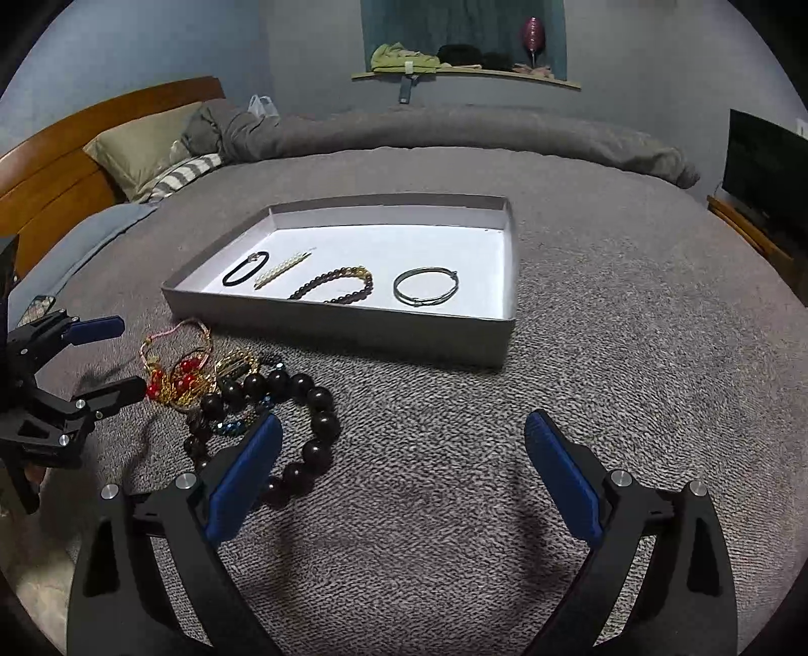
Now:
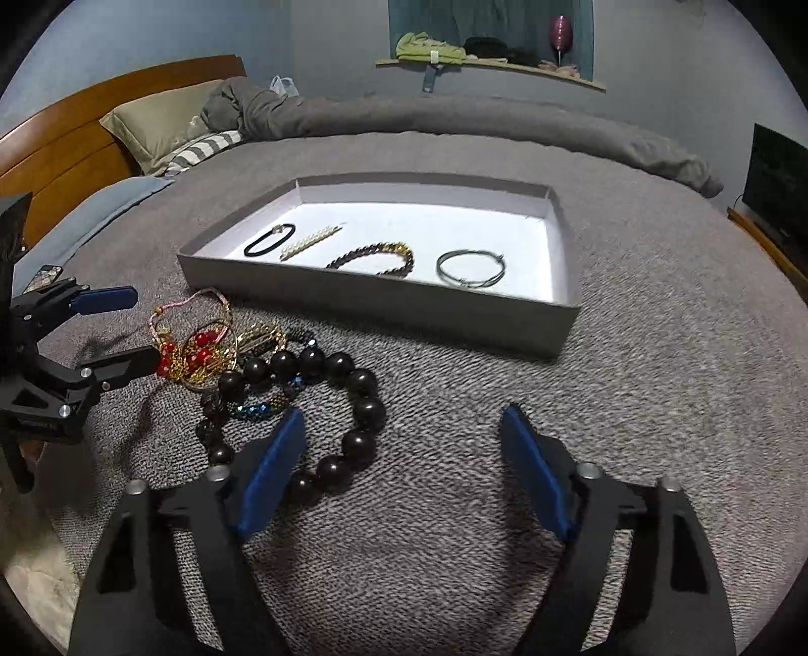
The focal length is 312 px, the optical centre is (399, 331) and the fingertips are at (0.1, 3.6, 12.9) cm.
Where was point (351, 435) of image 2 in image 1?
[309, 445]
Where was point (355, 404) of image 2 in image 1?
[313, 418]
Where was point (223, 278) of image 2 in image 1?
[204, 308]
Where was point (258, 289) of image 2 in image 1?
[234, 318]
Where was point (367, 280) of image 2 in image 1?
[326, 307]
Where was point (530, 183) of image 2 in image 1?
[489, 196]
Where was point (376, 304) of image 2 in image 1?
[336, 328]
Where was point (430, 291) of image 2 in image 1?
[379, 315]
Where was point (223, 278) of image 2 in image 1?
[204, 309]
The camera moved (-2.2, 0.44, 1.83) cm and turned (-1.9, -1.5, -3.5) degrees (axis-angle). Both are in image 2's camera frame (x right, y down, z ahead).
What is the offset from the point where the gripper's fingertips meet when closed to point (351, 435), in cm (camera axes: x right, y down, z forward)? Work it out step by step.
Match in image 1: (309, 445)
Lens distortion: too large to triangulate
Depth ≈ 11.7 cm
Right of the camera ≈ -1.9 cm
Down from the camera ≈ 4.1 cm
Offset = (right, down, depth) - fingertips = (-1.9, 4.1, 11.7) - (0.1, 3.6, 12.9) = (-2.0, 0.5, -1.2) cm
Would the fingertips close on that exact spot? maybe
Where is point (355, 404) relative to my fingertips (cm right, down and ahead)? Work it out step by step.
Match in image 1: (313, 418)
Lens distortion: too large to triangulate
Depth ≈ 12.7 cm
Right of the camera = (x - centre x) * depth / focal length = (355 - 399) * 12.7 / 312 = -1.8 cm
Down from the camera = (y - centre y) * depth / focal length = (404 - 331) * 12.7 / 312 = 3.0 cm
Offset = (right, down, depth) - fingertips = (-1.8, 3.0, 12.7) - (0.1, 3.6, 12.9) = (-1.9, -0.6, -0.2) cm
Would the fingertips close on that exact spot? yes
